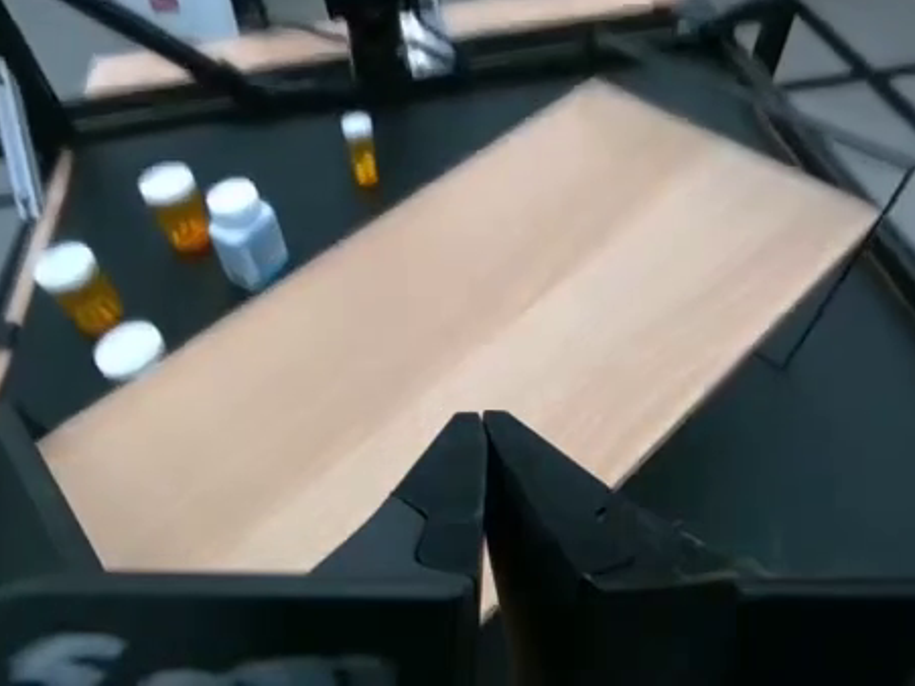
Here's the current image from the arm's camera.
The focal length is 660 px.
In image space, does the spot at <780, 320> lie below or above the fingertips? Above.
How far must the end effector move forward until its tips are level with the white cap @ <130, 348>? 318 mm.
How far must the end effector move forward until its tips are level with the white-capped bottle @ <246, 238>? 410 mm.
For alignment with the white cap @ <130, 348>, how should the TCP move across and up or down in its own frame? Left: 204 mm and down: 116 mm.
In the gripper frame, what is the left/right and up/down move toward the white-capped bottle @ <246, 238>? Left: 142 mm and down: 61 mm.
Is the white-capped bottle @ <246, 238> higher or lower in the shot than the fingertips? Higher.
